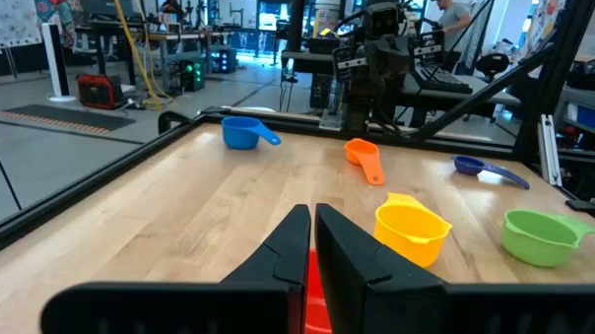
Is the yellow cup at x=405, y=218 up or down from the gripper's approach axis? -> Down.
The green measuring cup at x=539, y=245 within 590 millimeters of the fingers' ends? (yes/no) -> Yes.
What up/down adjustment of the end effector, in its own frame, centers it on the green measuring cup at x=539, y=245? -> Down by 147 millimeters.
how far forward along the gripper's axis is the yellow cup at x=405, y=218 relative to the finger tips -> 234 millimeters.
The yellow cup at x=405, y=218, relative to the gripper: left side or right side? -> Right.
